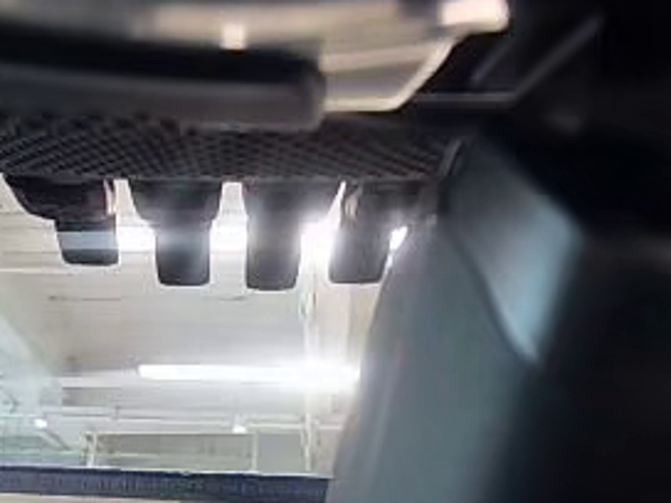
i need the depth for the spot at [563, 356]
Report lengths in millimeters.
roughly 43 millimeters
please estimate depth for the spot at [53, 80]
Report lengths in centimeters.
roughly 5.3 centimeters
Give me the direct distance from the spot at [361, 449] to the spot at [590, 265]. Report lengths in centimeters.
roughly 2.9 centimeters
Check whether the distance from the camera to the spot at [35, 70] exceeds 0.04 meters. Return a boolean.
true
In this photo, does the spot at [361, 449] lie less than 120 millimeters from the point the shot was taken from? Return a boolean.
true
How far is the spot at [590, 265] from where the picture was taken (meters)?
roughly 0.043 meters
